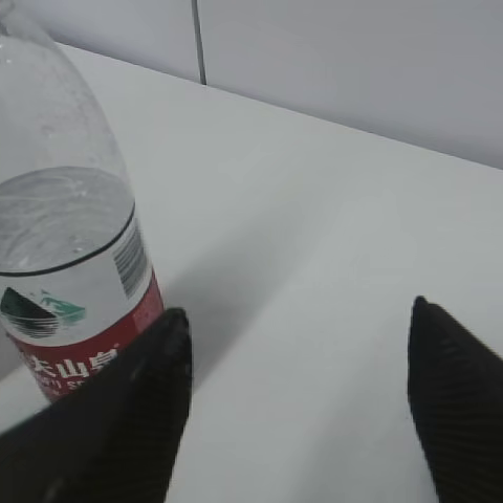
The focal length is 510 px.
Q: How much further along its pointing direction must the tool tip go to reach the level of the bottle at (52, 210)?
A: About 2.3 inches
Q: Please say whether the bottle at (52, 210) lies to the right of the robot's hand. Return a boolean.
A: False
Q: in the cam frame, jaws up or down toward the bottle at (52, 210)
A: Up
